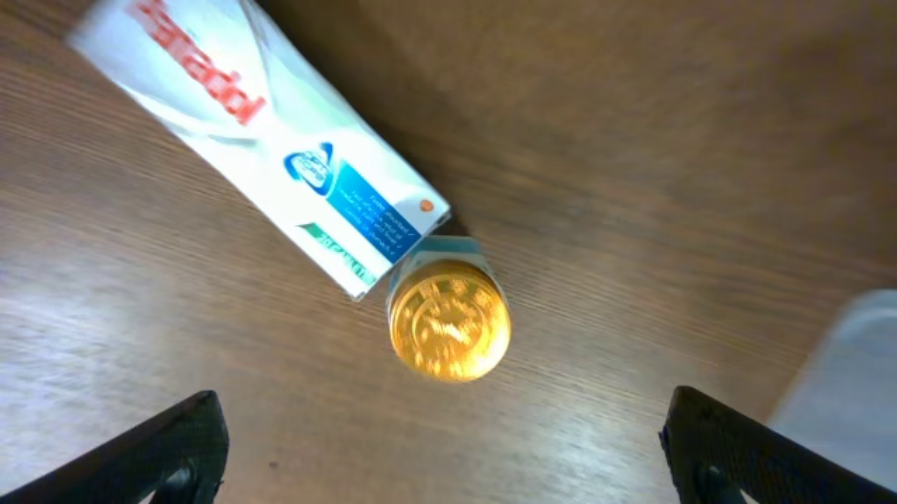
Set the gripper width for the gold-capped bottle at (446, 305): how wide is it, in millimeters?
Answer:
38
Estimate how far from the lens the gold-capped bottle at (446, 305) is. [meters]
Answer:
0.142
